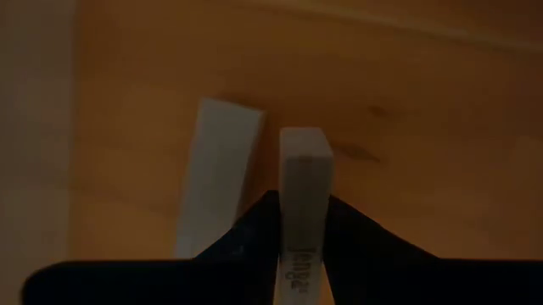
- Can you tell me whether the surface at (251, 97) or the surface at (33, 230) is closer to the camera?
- the surface at (251, 97)
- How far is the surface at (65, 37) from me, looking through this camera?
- ~122 millimetres
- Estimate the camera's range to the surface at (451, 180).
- ~113 millimetres
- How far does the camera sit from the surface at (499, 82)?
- ~103 millimetres
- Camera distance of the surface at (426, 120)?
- ~110 millimetres
